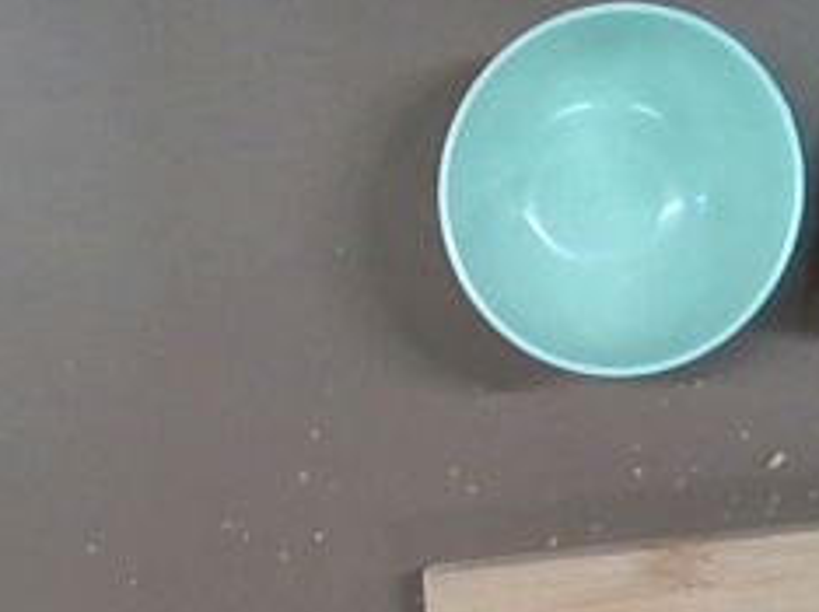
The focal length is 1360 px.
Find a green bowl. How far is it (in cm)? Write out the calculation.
Position in the image: (617, 194)
Edges: (621, 5), (621, 375)
Span in the image = 375 - 5 = 370 px
Real span ~ 12.1 cm
Distance from the camera = focal length * real span / span in the image = 1360 * 12.1 / 370 = 44.5 cm
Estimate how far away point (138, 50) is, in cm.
48.7
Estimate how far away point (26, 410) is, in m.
0.511
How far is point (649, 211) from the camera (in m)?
0.479
